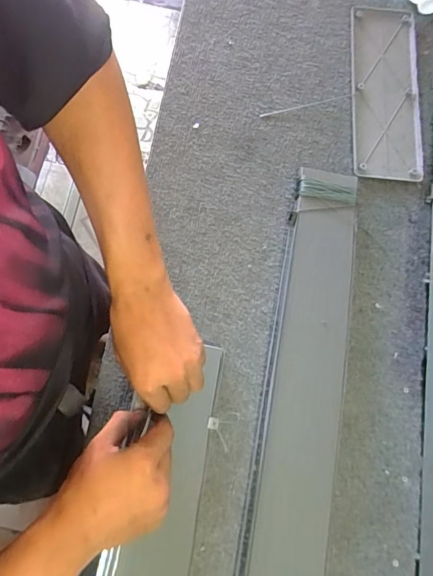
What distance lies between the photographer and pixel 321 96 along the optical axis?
0.614m

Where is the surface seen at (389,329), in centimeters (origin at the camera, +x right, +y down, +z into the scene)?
(22.1, 5.0, 58.0)

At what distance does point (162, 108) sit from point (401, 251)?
38.9cm

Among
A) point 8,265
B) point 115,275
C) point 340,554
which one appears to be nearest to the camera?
point 8,265

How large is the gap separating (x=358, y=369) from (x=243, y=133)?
0.358m

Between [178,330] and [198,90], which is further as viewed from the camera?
[198,90]

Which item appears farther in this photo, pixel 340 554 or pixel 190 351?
pixel 340 554

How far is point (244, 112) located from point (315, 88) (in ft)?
0.378

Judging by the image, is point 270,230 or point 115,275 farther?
point 270,230

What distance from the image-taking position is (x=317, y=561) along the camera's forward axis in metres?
0.524

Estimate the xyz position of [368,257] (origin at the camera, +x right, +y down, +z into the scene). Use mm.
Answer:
(203, -44, 591)

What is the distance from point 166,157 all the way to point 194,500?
441 mm

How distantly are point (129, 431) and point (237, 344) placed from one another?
0.585ft

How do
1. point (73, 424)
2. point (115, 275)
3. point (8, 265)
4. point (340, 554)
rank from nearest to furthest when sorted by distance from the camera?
point (8, 265), point (115, 275), point (340, 554), point (73, 424)

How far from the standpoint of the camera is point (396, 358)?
1.889 feet

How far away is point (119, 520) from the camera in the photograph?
0.377 m

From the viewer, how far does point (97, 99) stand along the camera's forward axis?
0.323 m

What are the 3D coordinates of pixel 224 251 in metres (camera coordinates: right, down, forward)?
(0.009, -0.052, 0.565)

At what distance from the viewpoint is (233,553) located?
0.514 meters

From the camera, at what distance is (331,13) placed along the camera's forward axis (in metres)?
0.637

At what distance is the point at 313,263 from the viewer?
56.1 cm

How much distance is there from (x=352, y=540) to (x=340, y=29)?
697 mm

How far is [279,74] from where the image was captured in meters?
0.611
